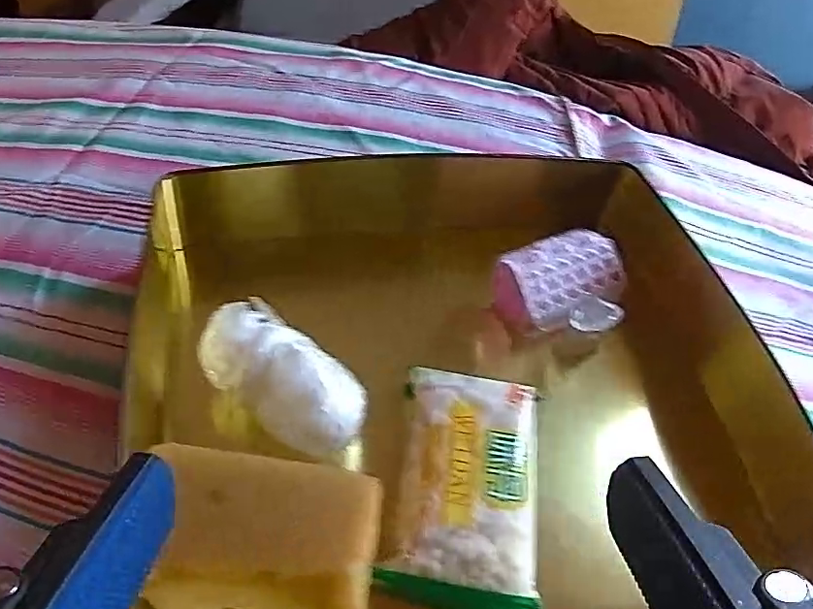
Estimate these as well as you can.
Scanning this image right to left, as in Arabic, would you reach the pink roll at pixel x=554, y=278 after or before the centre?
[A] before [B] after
A
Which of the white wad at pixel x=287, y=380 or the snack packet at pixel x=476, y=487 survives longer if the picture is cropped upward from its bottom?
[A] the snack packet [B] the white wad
B
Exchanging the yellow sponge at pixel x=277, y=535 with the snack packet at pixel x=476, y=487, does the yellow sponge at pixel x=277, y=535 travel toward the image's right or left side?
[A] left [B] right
B
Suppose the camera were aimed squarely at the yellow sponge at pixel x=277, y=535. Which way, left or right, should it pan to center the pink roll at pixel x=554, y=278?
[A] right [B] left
A
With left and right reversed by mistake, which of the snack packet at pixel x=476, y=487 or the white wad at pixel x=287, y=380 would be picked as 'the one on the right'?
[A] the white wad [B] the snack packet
A
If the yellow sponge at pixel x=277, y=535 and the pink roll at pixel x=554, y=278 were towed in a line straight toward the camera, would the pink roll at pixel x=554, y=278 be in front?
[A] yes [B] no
B
